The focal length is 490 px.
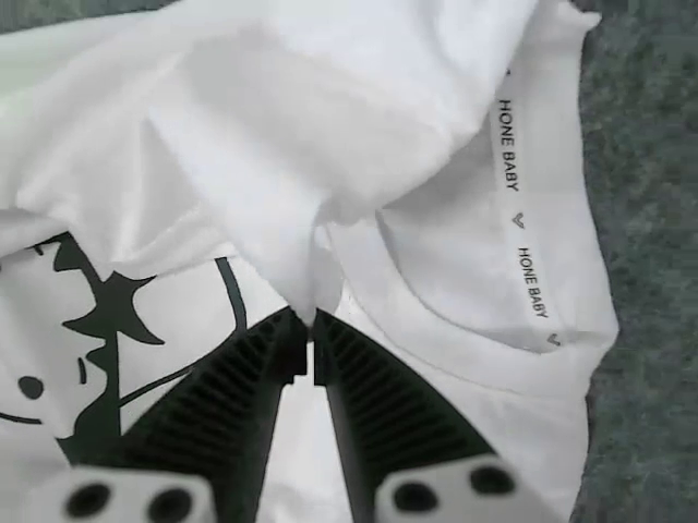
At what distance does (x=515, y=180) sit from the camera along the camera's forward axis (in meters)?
0.165

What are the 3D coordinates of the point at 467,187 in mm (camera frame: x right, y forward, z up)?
(42, 166, 22)

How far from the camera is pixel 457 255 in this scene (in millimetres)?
174

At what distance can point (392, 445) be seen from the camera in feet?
0.288

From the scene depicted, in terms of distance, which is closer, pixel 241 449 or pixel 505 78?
pixel 241 449

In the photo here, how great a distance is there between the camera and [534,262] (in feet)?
0.570

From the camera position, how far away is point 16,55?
0.151 metres

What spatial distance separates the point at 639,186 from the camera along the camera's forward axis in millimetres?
162

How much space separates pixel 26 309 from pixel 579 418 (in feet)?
0.700

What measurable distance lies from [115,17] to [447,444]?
14.8cm

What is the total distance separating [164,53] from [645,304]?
180 millimetres

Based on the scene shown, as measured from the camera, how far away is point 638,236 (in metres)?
0.168

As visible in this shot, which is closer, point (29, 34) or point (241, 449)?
point (241, 449)

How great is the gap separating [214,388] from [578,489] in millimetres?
181

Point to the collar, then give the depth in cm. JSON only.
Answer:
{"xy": [481, 326], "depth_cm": 18.1}

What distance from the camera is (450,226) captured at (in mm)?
170

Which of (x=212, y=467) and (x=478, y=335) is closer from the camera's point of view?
(x=212, y=467)

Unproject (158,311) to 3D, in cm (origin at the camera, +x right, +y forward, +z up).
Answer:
(-6.8, 18.3, -2.1)
